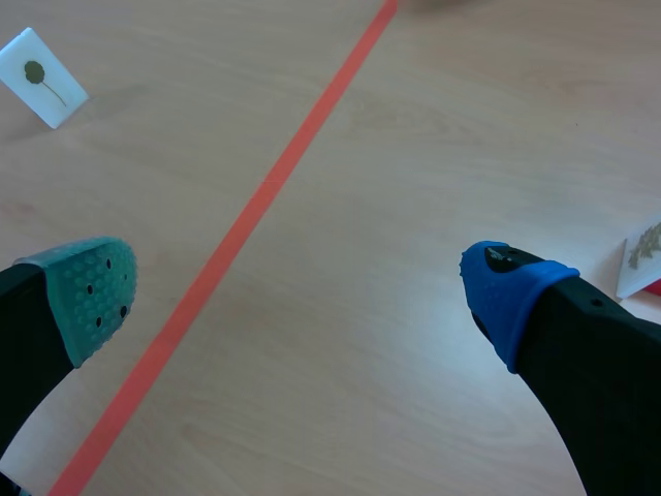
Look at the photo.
Query: Which of the two, the surface at column 588, row 252 or the surface at column 180, row 189, is further from the camera? Answer in a sentence.
Result: Looking at the surface at column 588, row 252 and the surface at column 180, row 189, the one further back is the surface at column 180, row 189.
Query: What's the camera's distance to the round simple leaf at column 34, row 72? Answer in a sentence.
Result: Measured from the camera, the round simple leaf at column 34, row 72 is 410 mm away.
Query: Could you check which is nearer to the camera, the surface at column 72, row 408 or the surface at column 147, row 53? Answer in a sentence.
Result: Comparing the surface at column 72, row 408 and the surface at column 147, row 53, the smaller distance from the camera belongs to the surface at column 72, row 408.
Query: Is the surface at column 54, row 471 nearer the camera than the surface at column 239, row 188 is? Answer yes or no.
Result: Yes.
Query: Depth to the surface at column 290, row 235, please. Answer in a sentence.
Result: The depth of the surface at column 290, row 235 is 357 mm.
Query: how far apart the surface at column 239, row 188 and the round simple leaf at column 34, row 72
Answer in a sentence.
Result: The vector from the surface at column 239, row 188 to the round simple leaf at column 34, row 72 has a length of 251 mm.
